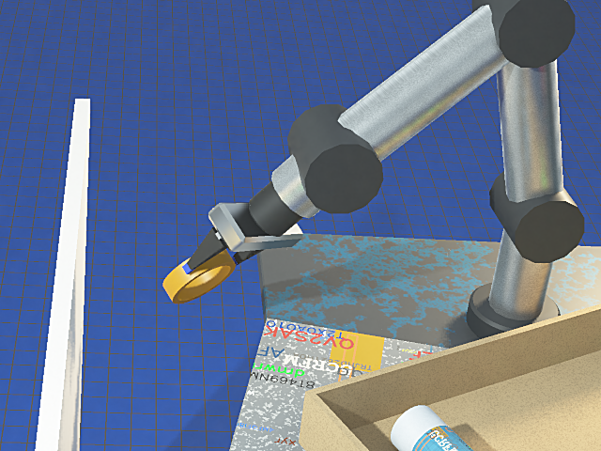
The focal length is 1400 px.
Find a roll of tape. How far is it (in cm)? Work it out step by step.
Pixel: (201, 284)
Endpoints: (168, 293), (229, 256)
Apparent size = √((229 - 168)² + (293 - 256)²) = 71 px
True size ≈ 8.7 cm
Distance = focal length × true size / apparent size = 1400 × 8.7 / 71 = 171.5 cm
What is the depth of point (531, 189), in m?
1.74
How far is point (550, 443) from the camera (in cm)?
167.5
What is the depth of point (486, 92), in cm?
417.8
